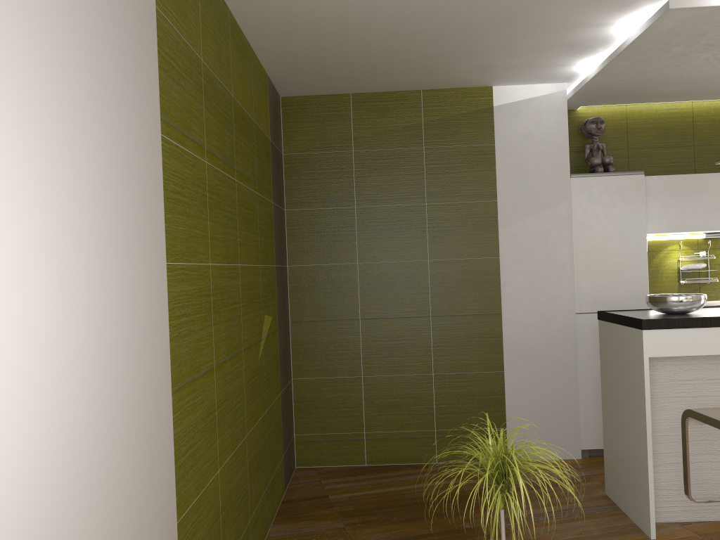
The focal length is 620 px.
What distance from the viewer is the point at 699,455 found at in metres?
3.41

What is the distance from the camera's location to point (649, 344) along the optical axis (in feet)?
10.5

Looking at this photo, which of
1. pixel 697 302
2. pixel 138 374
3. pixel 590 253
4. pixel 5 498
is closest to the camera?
pixel 5 498

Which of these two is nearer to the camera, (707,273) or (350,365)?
(350,365)

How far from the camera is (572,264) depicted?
4.55 metres

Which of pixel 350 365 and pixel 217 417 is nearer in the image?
pixel 217 417

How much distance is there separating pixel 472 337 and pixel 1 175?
3.80m

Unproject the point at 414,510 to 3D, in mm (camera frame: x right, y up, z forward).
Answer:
(326, -1436, 3728)

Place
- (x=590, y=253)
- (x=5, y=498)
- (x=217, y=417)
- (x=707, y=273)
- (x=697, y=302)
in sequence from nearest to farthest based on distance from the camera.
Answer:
(x=5, y=498), (x=217, y=417), (x=697, y=302), (x=590, y=253), (x=707, y=273)

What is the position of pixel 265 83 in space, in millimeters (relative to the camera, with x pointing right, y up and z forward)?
(-605, 1195, 3992)

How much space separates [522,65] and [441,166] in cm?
90

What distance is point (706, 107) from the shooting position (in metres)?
4.98

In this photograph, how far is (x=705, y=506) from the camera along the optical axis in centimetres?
341

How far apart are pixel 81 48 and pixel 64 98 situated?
168 mm

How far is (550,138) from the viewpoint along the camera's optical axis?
4.56 meters

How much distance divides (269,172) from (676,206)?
119 inches

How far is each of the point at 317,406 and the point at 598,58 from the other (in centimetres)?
307

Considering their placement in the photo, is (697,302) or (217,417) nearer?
(217,417)

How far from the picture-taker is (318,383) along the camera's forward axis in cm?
462

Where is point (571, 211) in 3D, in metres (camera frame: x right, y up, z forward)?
(1.55, 0.42, 4.56)

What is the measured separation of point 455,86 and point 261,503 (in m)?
3.11

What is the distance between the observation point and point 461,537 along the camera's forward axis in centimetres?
333

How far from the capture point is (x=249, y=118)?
3.45 meters
